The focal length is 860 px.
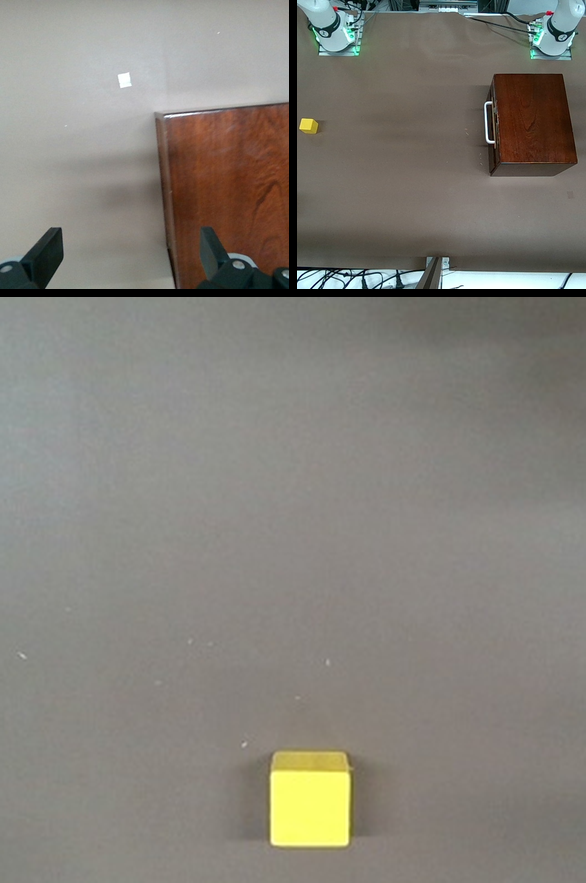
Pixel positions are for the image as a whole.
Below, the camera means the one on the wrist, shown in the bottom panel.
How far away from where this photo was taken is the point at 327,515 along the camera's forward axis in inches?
21.83

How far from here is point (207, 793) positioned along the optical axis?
573mm

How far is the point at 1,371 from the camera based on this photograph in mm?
550

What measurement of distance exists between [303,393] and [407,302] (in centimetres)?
8.3

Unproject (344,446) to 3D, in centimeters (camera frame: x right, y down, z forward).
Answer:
(3.3, -8.9, 55.0)

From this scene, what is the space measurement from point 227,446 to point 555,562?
0.22 meters

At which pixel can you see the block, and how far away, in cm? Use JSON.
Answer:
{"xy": [314, 802], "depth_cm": 52.1}

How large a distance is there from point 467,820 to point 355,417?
0.904ft

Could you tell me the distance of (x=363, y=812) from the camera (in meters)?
0.57

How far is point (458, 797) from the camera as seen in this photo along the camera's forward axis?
570 mm

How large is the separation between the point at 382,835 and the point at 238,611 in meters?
0.18

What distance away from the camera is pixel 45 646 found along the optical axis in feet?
1.86

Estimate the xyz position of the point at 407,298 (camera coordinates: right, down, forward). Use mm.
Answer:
(70, -177, 541)

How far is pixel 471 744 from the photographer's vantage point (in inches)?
22.28

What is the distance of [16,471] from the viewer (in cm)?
55.5
